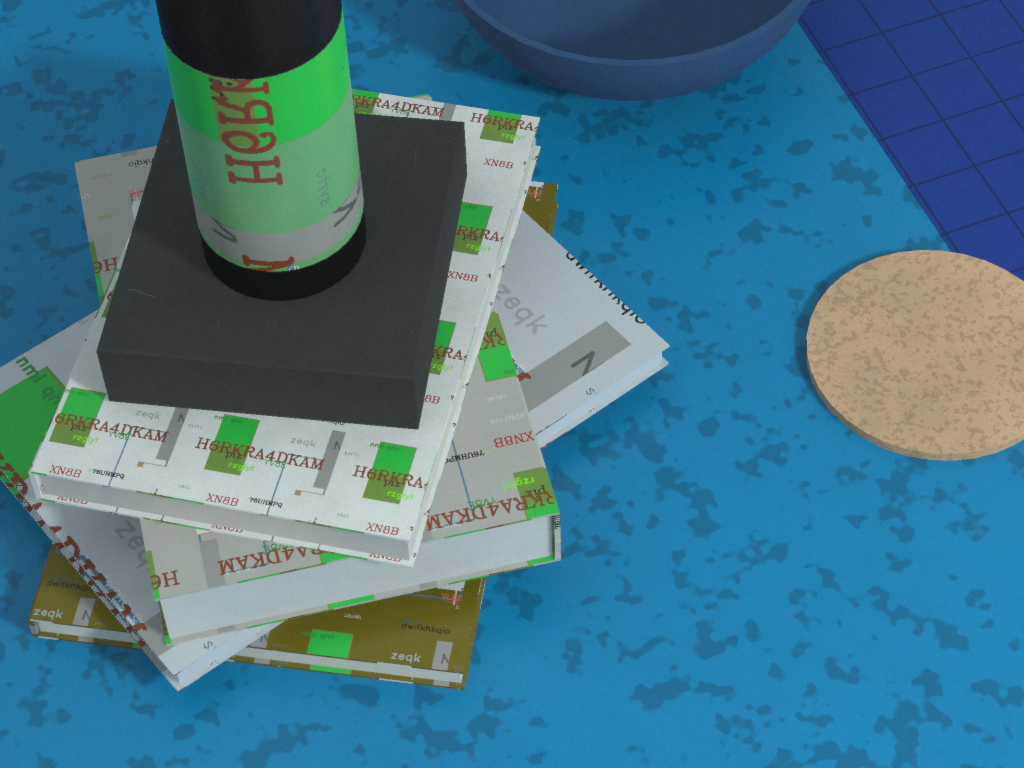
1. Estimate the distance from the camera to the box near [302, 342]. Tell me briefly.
Maybe 79.2 cm.
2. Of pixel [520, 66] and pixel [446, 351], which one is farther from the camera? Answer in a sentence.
That would be pixel [520, 66].
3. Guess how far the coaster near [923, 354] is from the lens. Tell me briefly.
89.8 cm.
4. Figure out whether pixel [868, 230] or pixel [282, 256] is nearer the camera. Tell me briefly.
Should be pixel [282, 256].
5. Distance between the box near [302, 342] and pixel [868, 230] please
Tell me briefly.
About 25.5 cm, straight-line.
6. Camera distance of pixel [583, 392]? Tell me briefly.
Roughly 86.9 cm from the viewpoint.
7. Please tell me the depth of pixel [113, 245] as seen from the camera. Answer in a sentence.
It's 87.8 cm away.
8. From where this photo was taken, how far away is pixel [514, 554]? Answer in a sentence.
The depth is 82.0 cm.
